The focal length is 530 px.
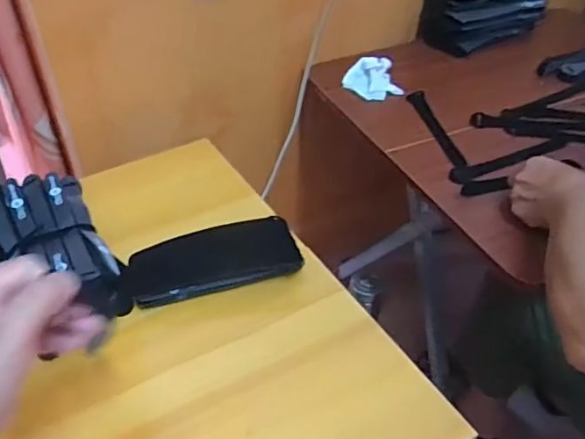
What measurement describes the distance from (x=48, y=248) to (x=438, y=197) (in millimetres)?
492

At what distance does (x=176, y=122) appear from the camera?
3.059 ft

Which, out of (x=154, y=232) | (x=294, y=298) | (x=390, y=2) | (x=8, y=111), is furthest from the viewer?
(x=390, y=2)

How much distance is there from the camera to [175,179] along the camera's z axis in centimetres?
78.3

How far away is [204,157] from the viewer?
822 mm

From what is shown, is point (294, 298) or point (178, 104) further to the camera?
point (178, 104)

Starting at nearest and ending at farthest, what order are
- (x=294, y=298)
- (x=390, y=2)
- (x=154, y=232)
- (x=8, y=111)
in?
(x=294, y=298) < (x=154, y=232) < (x=8, y=111) < (x=390, y=2)

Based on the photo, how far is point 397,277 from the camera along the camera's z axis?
1.18 meters

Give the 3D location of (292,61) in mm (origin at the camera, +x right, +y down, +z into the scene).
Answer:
(-6, -265, 958)

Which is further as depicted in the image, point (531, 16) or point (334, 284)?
point (531, 16)

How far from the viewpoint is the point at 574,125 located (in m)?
0.85

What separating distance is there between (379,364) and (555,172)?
0.966 ft

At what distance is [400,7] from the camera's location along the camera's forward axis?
994 mm

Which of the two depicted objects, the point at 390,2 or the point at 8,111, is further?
the point at 390,2

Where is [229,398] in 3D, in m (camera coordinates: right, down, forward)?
(-0.067, 0.188, 0.538)

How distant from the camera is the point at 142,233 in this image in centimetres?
70.8

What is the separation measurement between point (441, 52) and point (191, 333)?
69.3 cm

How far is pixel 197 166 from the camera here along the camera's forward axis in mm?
805

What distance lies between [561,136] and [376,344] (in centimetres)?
45.7

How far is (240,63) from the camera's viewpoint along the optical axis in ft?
3.06

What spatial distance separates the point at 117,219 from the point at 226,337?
240 millimetres

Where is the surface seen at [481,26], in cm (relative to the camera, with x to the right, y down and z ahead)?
(31.3, -32.1, 100.2)

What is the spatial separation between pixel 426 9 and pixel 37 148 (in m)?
0.74
